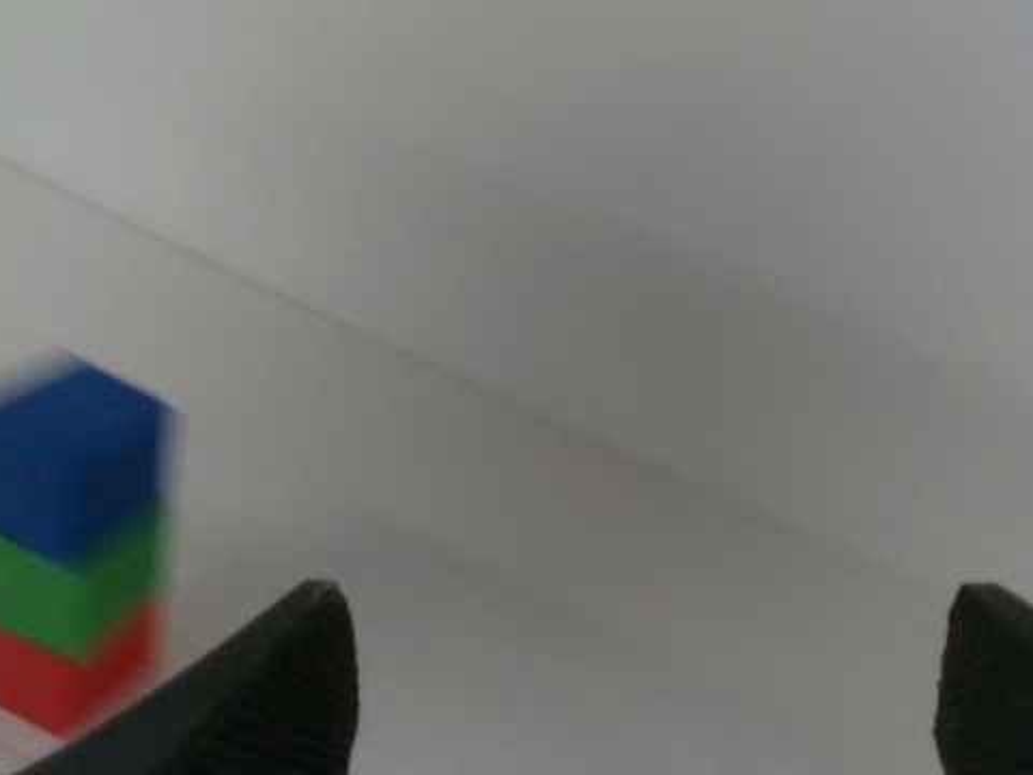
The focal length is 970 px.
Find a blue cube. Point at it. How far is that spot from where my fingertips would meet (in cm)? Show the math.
Where the fingertips would meet: pixel (657, 647), depth ≈ 11.9 cm
Blue cube: pixel (61, 461), depth ≈ 32.2 cm
Ahead = object depth - fingertip depth = 32.2 - 11.9 = 20.3 cm
Right of the fingertips ≈ -18.5 cm
Down from the fingertips ≈ -0.7 cm
Straight-line distance = √(ahead² + right² + down²) = √(20.3² + (-18.5)² + (-0.7)²) = 27.5 cm
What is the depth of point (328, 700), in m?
0.106
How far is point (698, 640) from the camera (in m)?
0.540
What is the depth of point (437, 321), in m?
0.681
